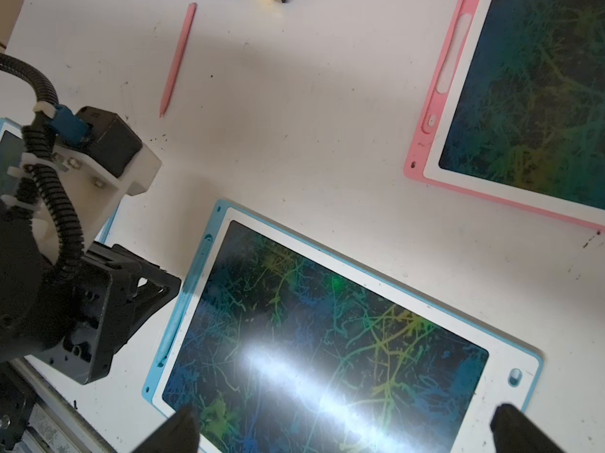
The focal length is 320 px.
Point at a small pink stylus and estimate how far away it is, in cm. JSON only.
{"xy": [190, 13], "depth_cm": 34.6}
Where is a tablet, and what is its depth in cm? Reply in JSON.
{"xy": [345, 387], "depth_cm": 24.0}
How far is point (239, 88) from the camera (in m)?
0.31
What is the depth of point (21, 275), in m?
0.14
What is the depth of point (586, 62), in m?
0.21
